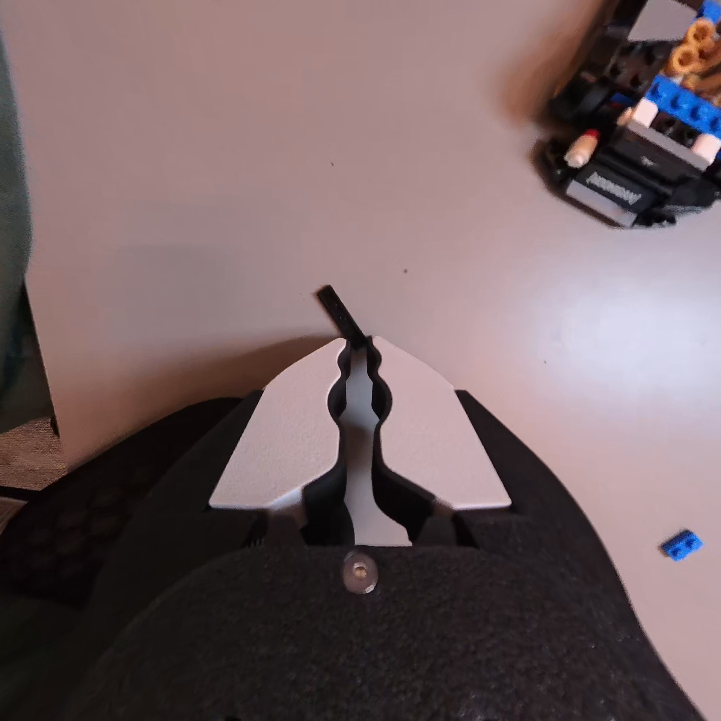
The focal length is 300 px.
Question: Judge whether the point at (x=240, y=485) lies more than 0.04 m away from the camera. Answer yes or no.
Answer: Yes

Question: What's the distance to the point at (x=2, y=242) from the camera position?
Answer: 0.13 m

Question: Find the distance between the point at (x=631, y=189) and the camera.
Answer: 0.12 m

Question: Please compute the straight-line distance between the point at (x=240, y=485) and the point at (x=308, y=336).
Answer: 0.09 m

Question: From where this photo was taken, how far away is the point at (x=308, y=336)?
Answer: 0.15 m

